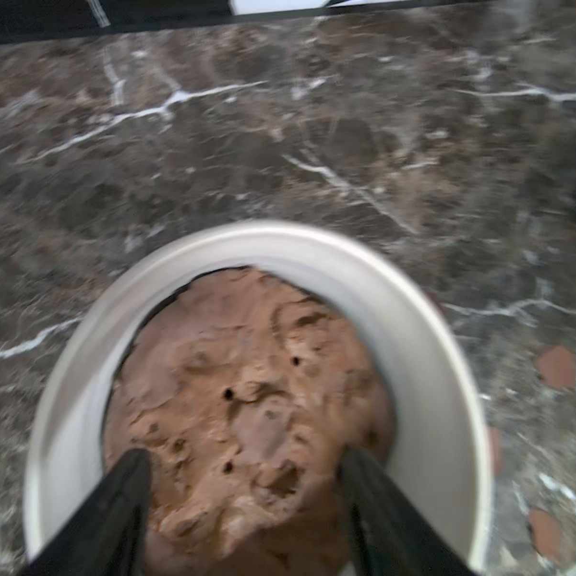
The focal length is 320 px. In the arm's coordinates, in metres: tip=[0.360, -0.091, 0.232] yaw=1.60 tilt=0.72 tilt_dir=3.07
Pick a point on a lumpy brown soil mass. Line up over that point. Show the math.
Lumpy brown soil mass: at (247, 390)
Spot straight below the gripper: (229, 411)
Error right in the picture ≈ 0.011 m
Error up in the picture ≈ 0.012 m
Picture right, in the arm's axes = (cos(yaw), sin(yaw)) = (cos(1.60), sin(1.60)) = (-0.029, 1.000)
Picture up, in the arm's axes = (-sin(yaw), cos(yaw)) = (-1.000, -0.029)
Move = error right * picture right + error up * picture up = 0.011 * (-0.029, 1.000) + 0.012 * (-1.000, -0.029) = (-0.012, 0.011) m
New position = tip + move = (0.360, -0.091) + (-0.012, 0.011) = (0.348, -0.080) m
Length of the move = sqrt((-0.012)^2 + 0.011^2) = 0.016 m
Lined up before moving (within 0.02 m)? 0.016 < 0.02, so yes
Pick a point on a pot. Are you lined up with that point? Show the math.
Pot: at (439, 466)
Spot straight below the gripper: (229, 411)
Error right in the picture ≈ 0.109 m
Error up in the picture ≈ -0.023 m
Picture right, in the arm's axes = (cos(yaw), sin(yaw)) = (cos(1.60), sin(1.60)) = (-0.029, 1.000)
Picture up, in the arm's axes = (-sin(yaw), cos(yaw)) = (-1.000, -0.029)
Move = error right * picture right + error up * picture up = 0.109 * (-0.029, 1.000) + (-0.023) * (-1.000, -0.029) = (0.020, 0.110) m
New position = tip + move = (0.360, -0.091) + (0.020, 0.110) = (0.380, 0.019) m
Length of the move = sqrt(0.020^2 + 0.110^2) = 0.112 m
Lined up (within 0.02 m)? 0.112 >= 0.02, so no
